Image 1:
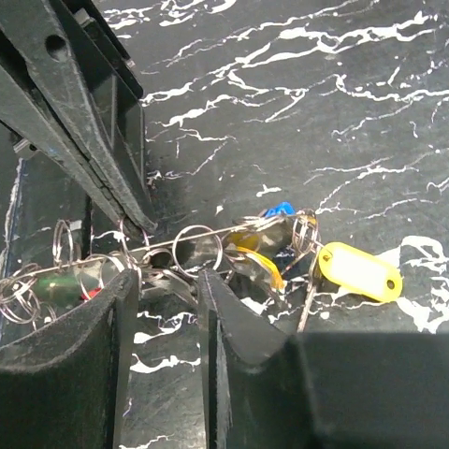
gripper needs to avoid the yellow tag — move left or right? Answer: left
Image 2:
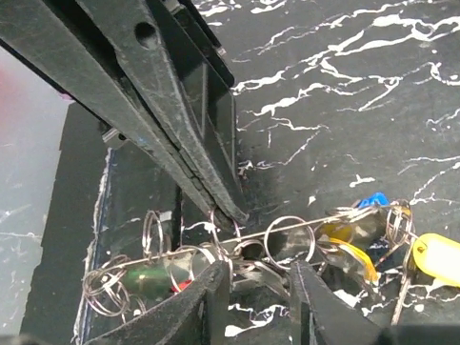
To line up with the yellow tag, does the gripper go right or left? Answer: right
